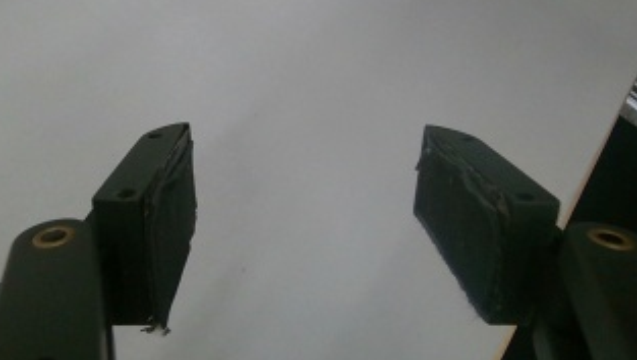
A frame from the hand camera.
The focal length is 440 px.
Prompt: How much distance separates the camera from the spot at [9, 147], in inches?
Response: approx. 6 in

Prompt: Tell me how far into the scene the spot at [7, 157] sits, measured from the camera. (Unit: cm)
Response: approx. 16 cm

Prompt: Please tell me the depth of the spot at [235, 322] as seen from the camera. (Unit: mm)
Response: approx. 166 mm

